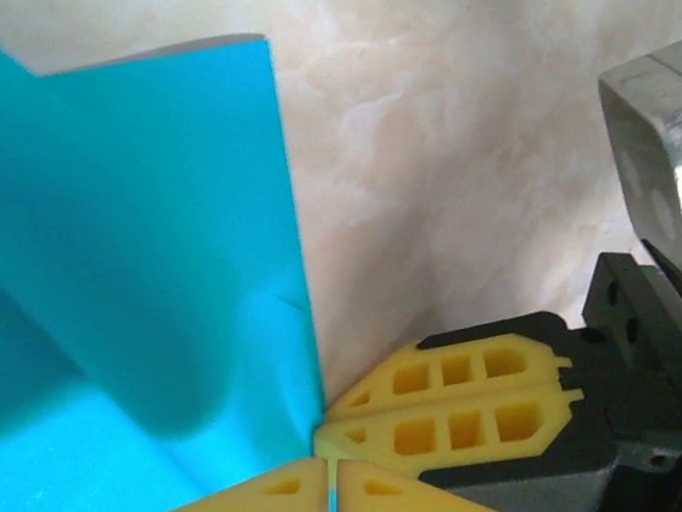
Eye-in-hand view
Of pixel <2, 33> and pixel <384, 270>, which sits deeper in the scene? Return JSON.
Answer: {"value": "pixel <384, 270>"}
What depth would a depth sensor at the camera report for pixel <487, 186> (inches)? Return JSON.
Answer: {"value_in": 6.9}
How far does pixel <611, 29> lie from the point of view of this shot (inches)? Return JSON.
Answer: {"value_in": 8.1}
